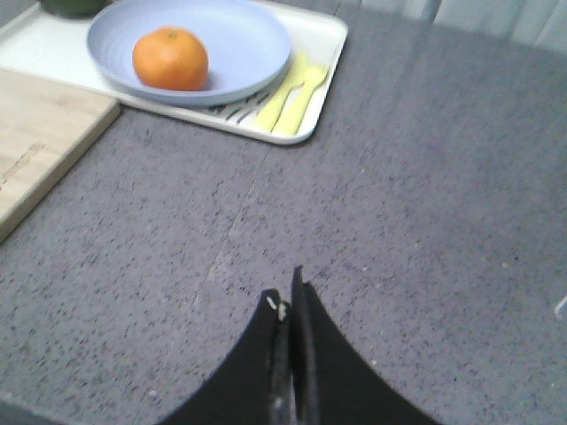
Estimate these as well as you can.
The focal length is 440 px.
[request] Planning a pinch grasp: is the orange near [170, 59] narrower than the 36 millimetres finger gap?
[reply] no
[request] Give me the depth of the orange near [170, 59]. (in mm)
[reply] 418 millimetres, roughly.
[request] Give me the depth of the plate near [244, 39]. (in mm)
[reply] Close to 570 millimetres.
